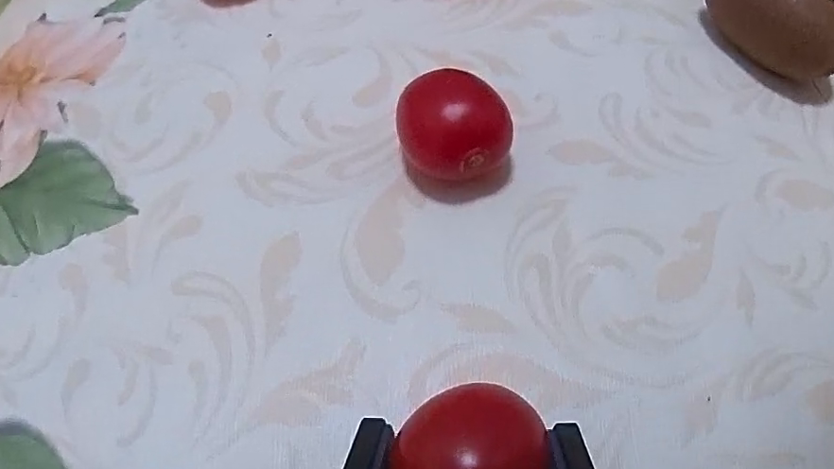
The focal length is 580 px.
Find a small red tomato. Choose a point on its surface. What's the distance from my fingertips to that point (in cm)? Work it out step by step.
Where the fingertips would meet: at (470, 441), depth ≈ 13.1 cm
Small red tomato: at (451, 118), depth ≈ 14.4 cm
Ahead = object depth − fingertip depth = 14.4 − 13.1 = 1.3 cm
Right of the fingertips ≈ -0.5 cm
Down from the fingertips ≈ -7.8 cm
Distance = √(ahead² + right² + down²) = √(1.3² + (-0.5)² + (-7.8)²) = 7.9 cm
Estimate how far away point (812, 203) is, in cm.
16.8
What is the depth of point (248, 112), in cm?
17.1
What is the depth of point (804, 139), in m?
0.181
